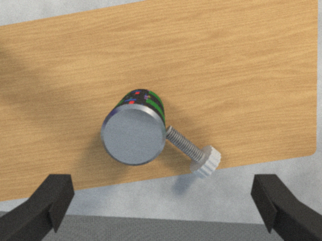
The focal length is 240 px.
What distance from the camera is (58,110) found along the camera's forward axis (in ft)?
1.147

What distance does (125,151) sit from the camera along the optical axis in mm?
236

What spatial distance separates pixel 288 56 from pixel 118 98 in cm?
24.9

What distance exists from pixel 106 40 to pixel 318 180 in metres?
0.396

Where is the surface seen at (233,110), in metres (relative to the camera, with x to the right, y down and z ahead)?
(0.109, -0.015, 0.351)

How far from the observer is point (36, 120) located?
0.353 metres

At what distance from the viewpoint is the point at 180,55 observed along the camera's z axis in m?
0.330

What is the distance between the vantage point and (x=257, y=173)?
37.9 cm

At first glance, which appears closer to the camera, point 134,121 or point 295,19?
point 134,121

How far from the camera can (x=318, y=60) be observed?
1.093 ft

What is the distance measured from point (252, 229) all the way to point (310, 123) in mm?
1403

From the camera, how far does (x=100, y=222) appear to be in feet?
4.905

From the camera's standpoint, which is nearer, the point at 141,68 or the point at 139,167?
the point at 141,68

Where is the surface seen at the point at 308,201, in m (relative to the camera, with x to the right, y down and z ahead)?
(0.247, 0.136, 0.393)

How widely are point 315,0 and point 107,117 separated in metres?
0.314

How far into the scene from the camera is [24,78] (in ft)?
1.106

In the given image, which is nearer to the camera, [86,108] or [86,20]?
[86,20]
